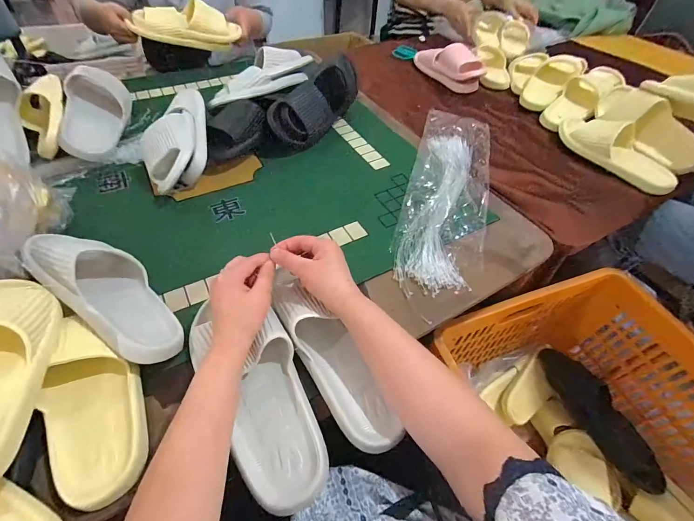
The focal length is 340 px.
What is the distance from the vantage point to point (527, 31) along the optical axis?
128.0cm

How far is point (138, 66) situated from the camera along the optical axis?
4.970 ft

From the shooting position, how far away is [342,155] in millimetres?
763

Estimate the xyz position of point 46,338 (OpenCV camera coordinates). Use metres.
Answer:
(-0.335, 0.086, 0.377)

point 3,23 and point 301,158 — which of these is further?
point 3,23

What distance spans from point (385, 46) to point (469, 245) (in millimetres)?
1013

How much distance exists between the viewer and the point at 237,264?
432mm

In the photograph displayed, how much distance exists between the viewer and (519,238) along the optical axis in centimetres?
59.9

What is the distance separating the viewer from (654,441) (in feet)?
2.506

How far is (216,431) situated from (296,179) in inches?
20.42

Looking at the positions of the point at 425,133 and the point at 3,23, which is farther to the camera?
the point at 3,23

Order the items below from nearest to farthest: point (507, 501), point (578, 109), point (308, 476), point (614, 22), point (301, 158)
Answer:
point (507, 501) < point (308, 476) < point (301, 158) < point (578, 109) < point (614, 22)

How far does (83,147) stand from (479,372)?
107.6 centimetres

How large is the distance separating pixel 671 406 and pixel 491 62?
1059 mm

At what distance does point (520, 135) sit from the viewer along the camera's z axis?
34.96 inches

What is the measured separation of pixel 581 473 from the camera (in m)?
0.735

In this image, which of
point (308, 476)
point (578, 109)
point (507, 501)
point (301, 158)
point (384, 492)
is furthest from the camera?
point (578, 109)

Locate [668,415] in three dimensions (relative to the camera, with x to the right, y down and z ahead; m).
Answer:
(0.684, 0.331, 0.721)

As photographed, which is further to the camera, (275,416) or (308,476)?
(275,416)

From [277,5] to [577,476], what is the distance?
292.9 centimetres

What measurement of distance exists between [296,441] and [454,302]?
298 mm

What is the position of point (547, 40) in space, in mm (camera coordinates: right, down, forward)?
(765, -840, 1293)

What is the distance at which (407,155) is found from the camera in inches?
30.00
